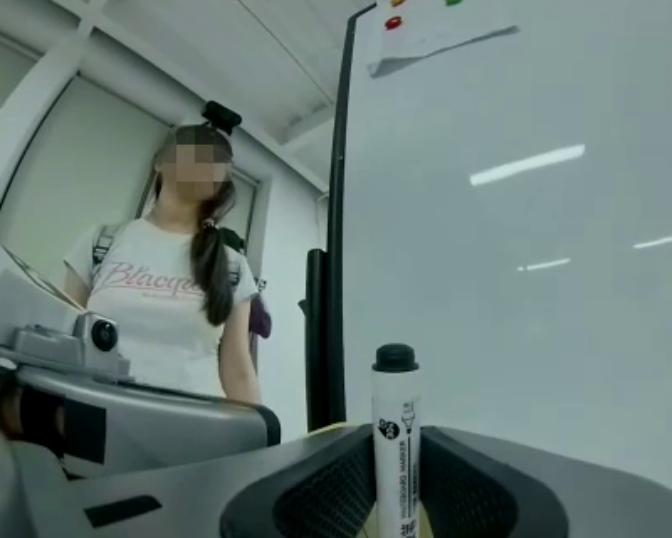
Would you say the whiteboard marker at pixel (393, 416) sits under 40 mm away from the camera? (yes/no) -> no
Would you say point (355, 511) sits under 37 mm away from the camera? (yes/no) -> no
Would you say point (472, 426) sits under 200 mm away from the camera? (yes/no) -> yes
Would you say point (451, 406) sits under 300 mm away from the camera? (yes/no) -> yes
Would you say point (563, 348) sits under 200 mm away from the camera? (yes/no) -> yes
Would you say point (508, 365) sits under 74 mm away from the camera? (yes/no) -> no
